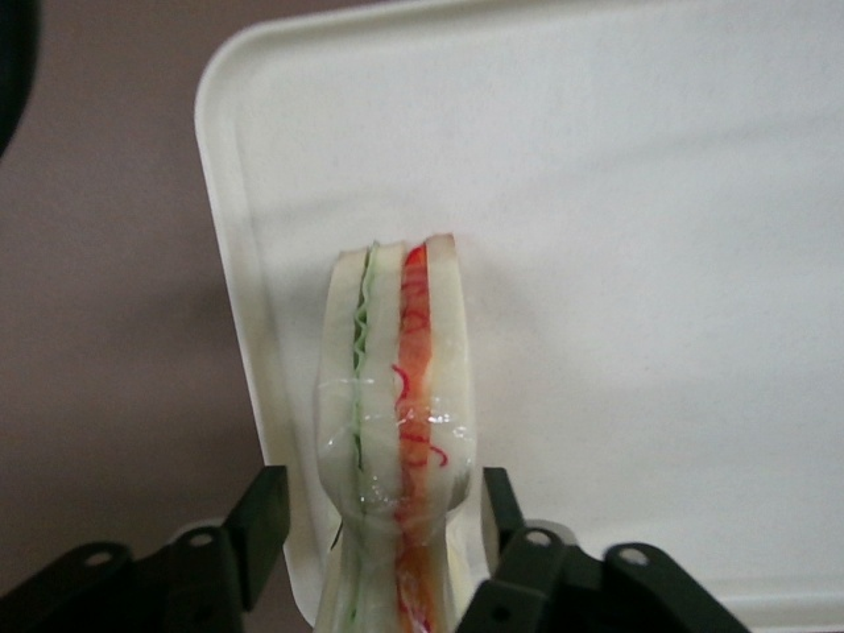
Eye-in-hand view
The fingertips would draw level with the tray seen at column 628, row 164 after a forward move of 0.05 m.
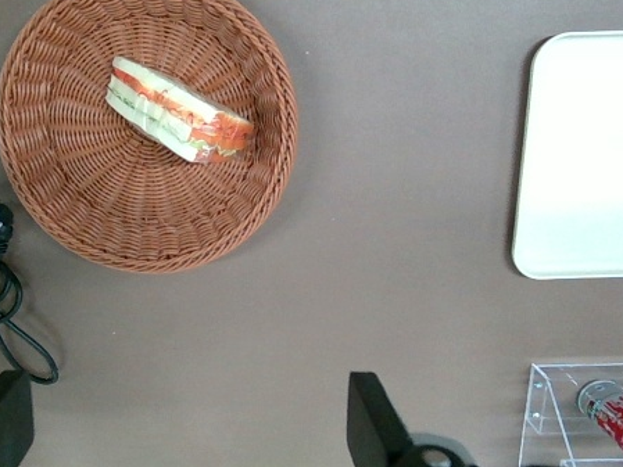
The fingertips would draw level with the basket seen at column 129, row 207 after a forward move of 0.42 m.
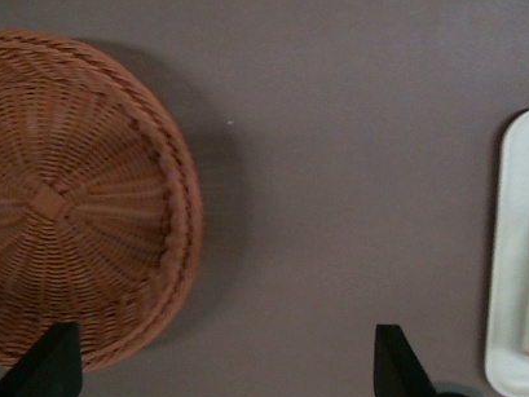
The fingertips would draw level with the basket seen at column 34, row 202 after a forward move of 0.29 m.
